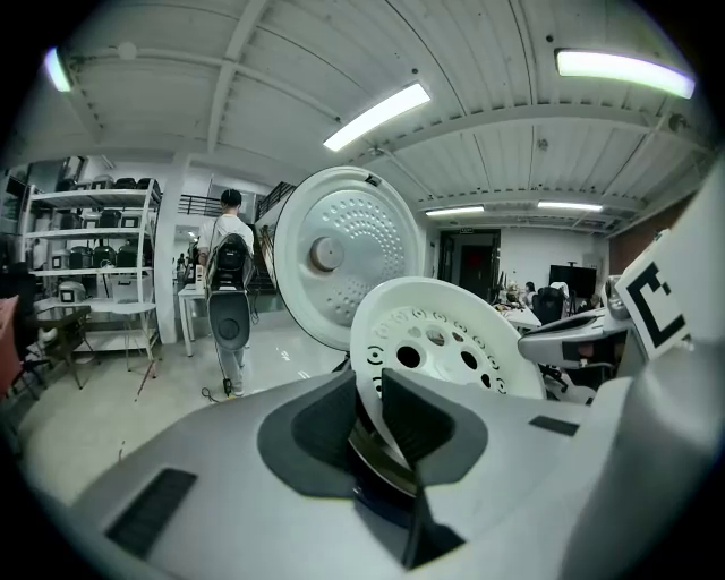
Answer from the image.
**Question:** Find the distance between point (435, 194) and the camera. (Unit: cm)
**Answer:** It's roughly 321.2 centimeters from the lens.

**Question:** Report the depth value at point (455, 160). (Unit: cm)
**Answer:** I'd say 202.1 centimeters.

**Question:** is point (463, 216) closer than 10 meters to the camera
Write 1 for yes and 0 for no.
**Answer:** 1

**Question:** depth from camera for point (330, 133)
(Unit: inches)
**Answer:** Maybe 68.4 inches.

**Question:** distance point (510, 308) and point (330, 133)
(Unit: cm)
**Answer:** 322.0 centimeters or so.

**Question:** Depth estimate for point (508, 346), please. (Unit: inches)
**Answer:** 7.0 inches or so.

